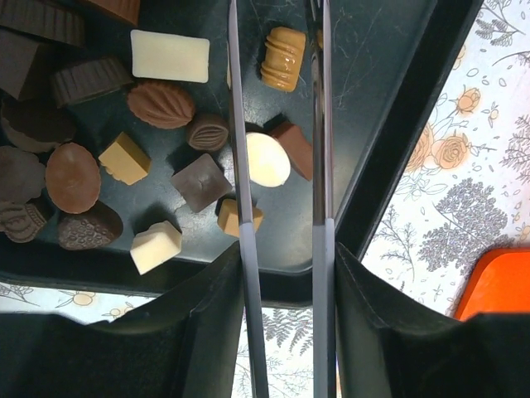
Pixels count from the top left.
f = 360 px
Question: If the photo were rotated 180 degrees, which side would the orange lid @ x=525, y=279 end up on, right or left?
Answer: left

Question: Looking at a transparency of this image from the side where it reads correctly, is the black tray @ x=398, y=36 to the right or left?
Answer: right

